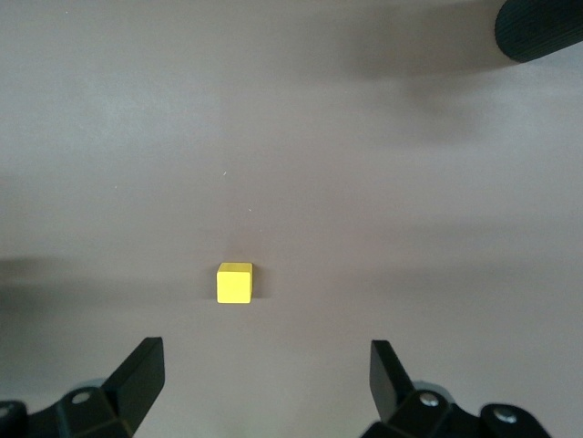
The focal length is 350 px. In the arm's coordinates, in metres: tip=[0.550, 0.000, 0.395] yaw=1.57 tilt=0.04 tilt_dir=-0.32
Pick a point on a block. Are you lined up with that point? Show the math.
Block: pixel (234, 283)
Where the gripper would land: (287, 218)
Error right in the picture: about -0.080 m
Error up in the picture: about -0.089 m
Picture right, in the arm's axes = (cos(yaw), sin(yaw)) = (cos(1.57), sin(1.57)) = (0.001, 1.000)
Picture up, in the arm's axes = (-sin(yaw), cos(yaw)) = (-1.000, 0.001)
Move = error right * picture right + error up * picture up = -0.080 * (0.001, 1.000) + (-0.089) * (-1.000, 0.001) = (0.089, -0.080) m
Goal = tip + move = (0.550, 0.000) + (0.089, -0.080) = (0.639, -0.080) m
Length of the move = sqrt(0.089^2 + (-0.080)^2) = 0.120 m
Lined up (within 0.02 m)? 0.120 >= 0.02, so no
